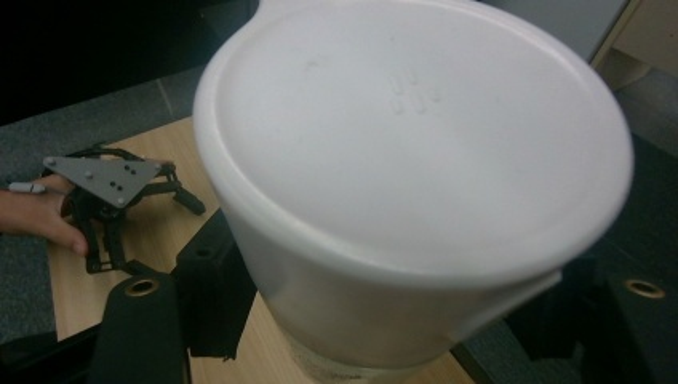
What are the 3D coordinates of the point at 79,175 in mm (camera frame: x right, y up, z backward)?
(-225, 14, -299)

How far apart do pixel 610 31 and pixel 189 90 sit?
1.71 meters

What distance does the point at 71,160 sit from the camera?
11.70 inches

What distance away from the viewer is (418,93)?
61 millimetres

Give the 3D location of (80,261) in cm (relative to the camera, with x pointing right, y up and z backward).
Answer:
(-29.9, -8.1, -40.0)

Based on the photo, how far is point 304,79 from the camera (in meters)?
0.06

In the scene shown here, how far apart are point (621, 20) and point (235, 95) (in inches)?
62.63

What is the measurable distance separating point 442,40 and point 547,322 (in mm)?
60

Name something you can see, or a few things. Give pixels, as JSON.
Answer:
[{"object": "lid", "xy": [416, 136]}]

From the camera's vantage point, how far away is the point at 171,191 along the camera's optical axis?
417 mm

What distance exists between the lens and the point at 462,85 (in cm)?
6.2

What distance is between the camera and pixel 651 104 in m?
1.55

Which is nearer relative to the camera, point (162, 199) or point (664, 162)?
point (162, 199)

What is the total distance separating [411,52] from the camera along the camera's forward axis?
6.6 cm

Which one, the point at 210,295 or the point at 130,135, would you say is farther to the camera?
the point at 130,135

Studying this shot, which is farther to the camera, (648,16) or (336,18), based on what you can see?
(648,16)

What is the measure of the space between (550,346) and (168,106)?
1.76 m

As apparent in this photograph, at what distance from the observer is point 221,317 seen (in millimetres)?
72
